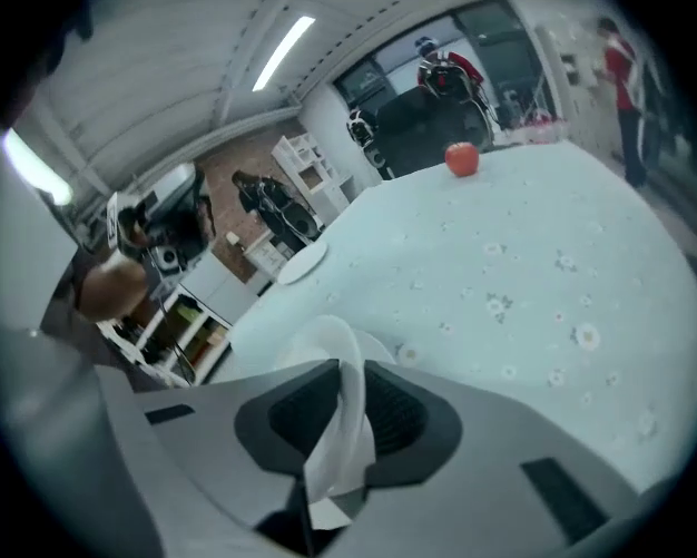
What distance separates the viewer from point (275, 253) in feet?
7.885

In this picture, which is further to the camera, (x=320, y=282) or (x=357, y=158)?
(x=357, y=158)

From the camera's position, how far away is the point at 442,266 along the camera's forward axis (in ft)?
0.596

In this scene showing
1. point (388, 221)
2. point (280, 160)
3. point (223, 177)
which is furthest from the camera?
point (280, 160)

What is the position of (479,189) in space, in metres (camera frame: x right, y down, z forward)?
(0.244, -0.167, 0.245)

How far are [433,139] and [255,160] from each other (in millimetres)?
3218

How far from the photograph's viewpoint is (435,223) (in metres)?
0.248

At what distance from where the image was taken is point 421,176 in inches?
17.46

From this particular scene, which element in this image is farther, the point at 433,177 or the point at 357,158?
the point at 357,158

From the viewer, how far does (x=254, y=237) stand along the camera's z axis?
263.1cm

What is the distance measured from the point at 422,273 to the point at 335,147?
13.728 ft

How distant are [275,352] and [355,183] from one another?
4140 millimetres

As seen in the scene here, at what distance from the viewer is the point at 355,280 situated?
0.835ft

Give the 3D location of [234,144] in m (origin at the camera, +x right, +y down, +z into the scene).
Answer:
(-2.058, -2.418, 2.210)

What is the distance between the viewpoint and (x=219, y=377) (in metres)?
1.623

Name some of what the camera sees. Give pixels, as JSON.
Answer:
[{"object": "large plate", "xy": [324, 338]}]

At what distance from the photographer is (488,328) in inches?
4.32

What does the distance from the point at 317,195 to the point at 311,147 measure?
118.7 cm
